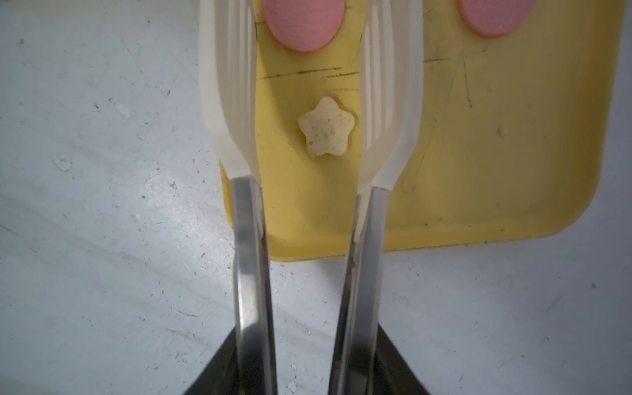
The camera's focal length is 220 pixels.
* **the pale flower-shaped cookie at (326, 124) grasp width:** 2.9 cm.
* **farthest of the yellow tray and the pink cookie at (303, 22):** The yellow tray.
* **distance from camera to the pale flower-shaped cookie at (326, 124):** 12.4 cm.
